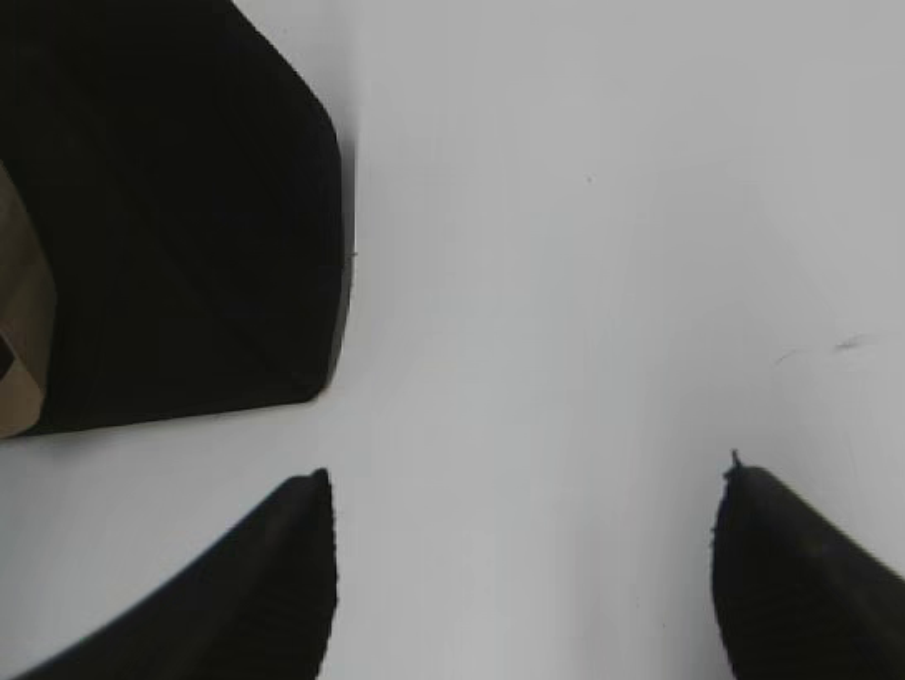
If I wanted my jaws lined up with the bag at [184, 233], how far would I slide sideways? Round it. left 0.12 m
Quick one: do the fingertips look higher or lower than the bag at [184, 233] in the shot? lower
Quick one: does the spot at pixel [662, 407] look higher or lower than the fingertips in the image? higher
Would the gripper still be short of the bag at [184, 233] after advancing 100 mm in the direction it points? yes
